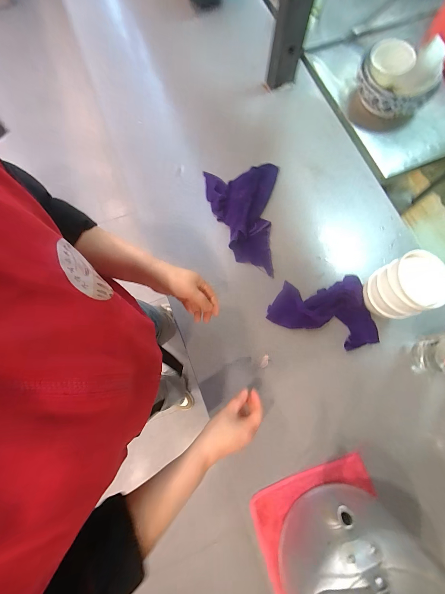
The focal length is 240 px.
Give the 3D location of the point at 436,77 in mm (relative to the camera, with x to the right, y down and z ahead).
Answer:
(502, -514, 567)

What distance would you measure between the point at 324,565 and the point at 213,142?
1606 millimetres

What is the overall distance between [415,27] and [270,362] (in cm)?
110.3

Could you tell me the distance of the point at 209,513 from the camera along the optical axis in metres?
1.202

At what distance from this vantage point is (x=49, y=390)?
0.175 metres

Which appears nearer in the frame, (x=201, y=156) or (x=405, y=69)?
(x=405, y=69)

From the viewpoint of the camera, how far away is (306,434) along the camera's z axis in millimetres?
492

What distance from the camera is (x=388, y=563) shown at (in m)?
0.307

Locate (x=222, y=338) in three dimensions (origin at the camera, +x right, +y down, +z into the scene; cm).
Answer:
(0.0, 9.1, 53.1)

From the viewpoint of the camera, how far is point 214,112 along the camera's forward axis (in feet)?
3.814

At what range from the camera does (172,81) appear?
45.05 inches

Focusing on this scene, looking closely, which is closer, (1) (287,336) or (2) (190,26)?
(1) (287,336)

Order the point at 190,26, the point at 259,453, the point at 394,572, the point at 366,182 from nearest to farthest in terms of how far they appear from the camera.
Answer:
the point at 394,572 < the point at 259,453 < the point at 366,182 < the point at 190,26

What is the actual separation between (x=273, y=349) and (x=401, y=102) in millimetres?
692

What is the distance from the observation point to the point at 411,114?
0.628 meters

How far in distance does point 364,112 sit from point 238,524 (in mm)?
1703

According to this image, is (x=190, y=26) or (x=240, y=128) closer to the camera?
(x=190, y=26)

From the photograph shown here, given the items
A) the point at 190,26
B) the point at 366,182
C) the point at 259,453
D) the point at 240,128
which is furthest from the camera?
the point at 240,128

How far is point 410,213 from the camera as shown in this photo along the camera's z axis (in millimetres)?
1235

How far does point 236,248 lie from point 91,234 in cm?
30.9

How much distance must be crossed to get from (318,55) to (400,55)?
26.1cm

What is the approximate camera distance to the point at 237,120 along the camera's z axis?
1.052 meters

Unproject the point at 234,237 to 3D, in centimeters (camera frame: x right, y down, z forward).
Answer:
(2.8, -13.8, 56.1)
